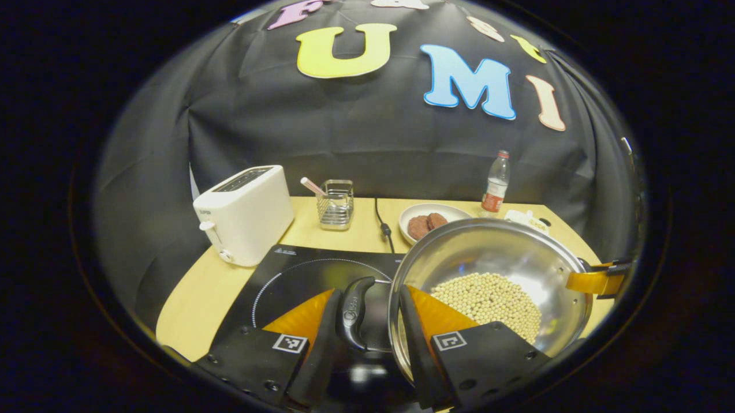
Between the white toaster near (x=245, y=211) and the steel pot near (x=499, y=252), which is further from where the shot was taken? The white toaster
Estimate the distance between the camera and pixel (x=366, y=71). In mm, please. ~416mm
What's the distance from my viewpoint to the bottle near (x=496, y=183) in mm? ~433mm
